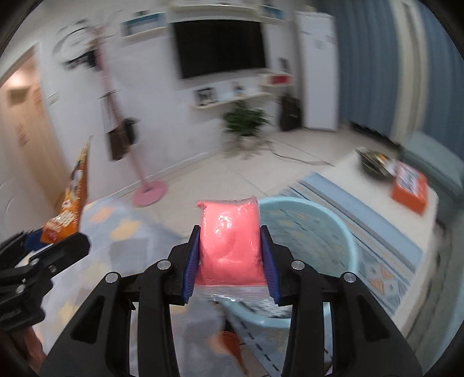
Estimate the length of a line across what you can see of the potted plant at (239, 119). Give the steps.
Real size ≈ 39.9 cm
Edges: (227, 112), (259, 132)
Size in the image = √((259 − 227)² + (132 − 112)²) = 38 px
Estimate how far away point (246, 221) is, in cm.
10.0
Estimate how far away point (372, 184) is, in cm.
70.0
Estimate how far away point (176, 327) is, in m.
0.13
